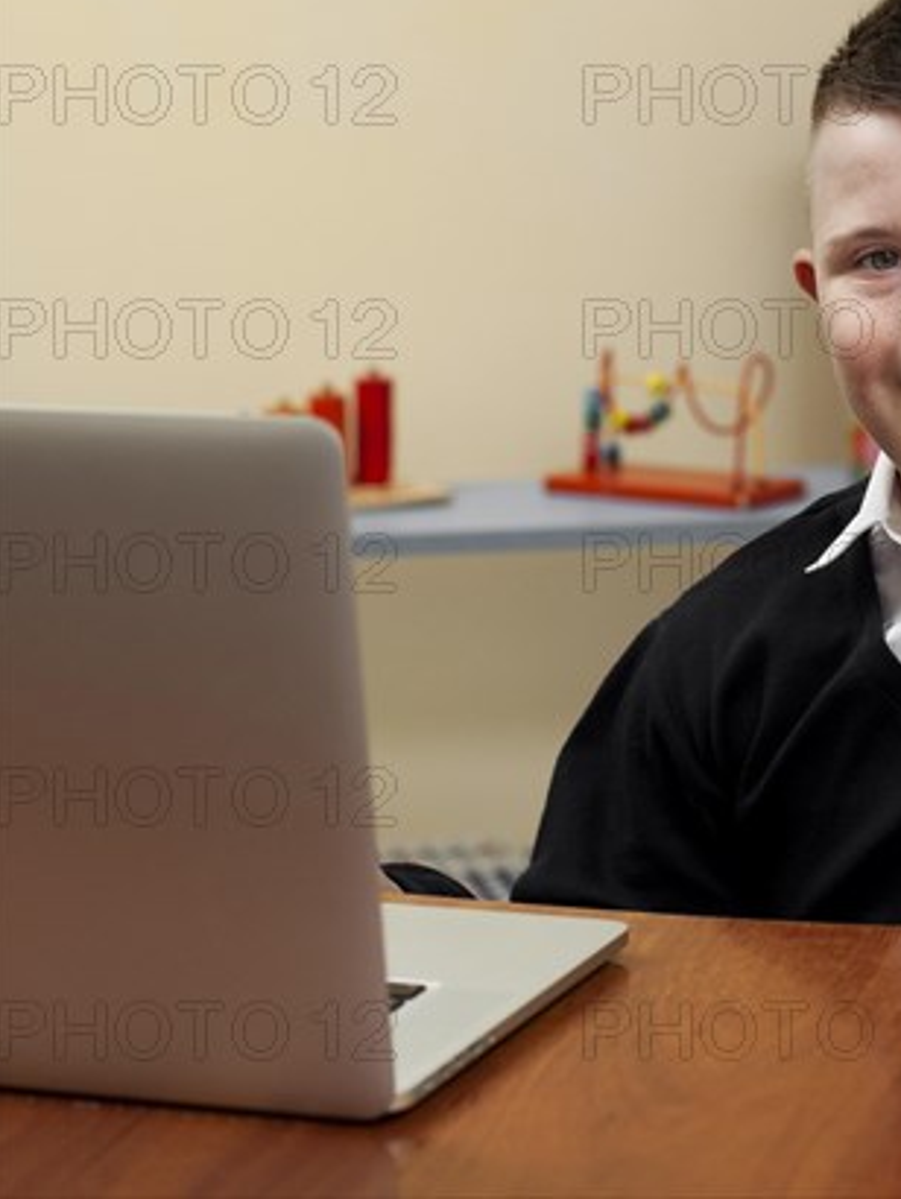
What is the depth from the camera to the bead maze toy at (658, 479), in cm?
293.1
